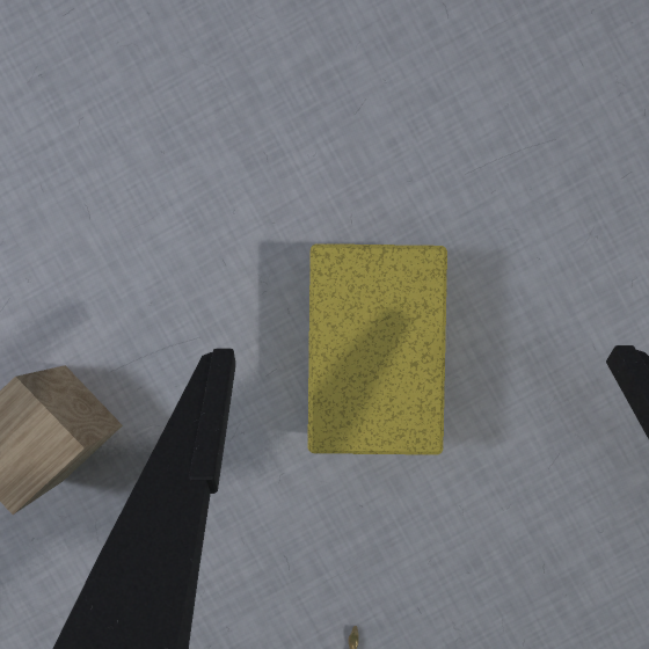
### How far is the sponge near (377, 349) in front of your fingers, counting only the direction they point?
5.0 cm

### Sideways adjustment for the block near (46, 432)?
Left 14.2 cm

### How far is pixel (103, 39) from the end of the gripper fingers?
22.3 cm

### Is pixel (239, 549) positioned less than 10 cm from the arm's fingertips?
Nope

